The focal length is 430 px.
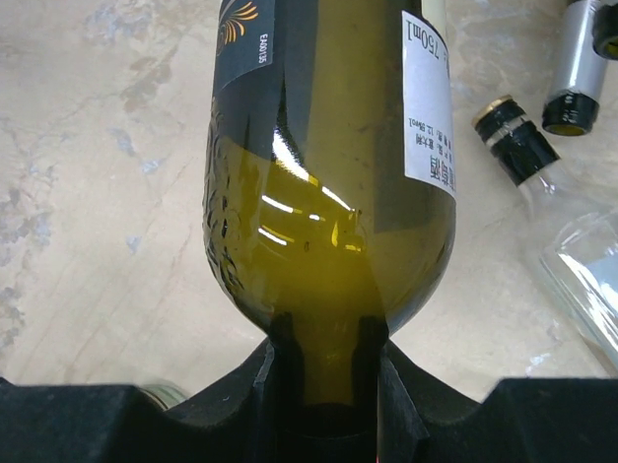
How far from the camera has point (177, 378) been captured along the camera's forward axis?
0.36 m

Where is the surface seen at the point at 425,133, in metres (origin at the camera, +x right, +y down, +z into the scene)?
(0.029, -0.024, 0.105)

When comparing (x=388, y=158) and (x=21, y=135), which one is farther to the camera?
(x=21, y=135)

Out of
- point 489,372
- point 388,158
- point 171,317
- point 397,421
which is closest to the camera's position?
point 397,421

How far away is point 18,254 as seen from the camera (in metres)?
0.44

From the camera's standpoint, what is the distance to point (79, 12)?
1.419 ft

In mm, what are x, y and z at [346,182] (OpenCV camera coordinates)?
(9, -11, 96)

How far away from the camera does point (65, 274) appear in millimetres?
414

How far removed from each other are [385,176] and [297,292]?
0.111ft

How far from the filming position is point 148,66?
0.40 m

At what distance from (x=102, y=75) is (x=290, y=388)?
0.41m

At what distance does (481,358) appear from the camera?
0.924ft

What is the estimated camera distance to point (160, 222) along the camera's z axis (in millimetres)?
381

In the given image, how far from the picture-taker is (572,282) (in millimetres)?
265

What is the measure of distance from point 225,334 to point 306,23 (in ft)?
0.95

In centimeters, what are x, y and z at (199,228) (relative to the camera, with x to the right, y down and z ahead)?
(-9.1, -0.3, 36.6)

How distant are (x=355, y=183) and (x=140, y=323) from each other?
0.34 metres

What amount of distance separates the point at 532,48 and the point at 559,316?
0.18 metres

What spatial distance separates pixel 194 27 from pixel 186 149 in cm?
10.9

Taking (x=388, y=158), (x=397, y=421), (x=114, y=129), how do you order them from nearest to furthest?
(x=397, y=421), (x=388, y=158), (x=114, y=129)

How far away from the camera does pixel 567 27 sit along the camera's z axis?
0.24 metres

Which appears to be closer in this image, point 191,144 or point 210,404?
point 210,404
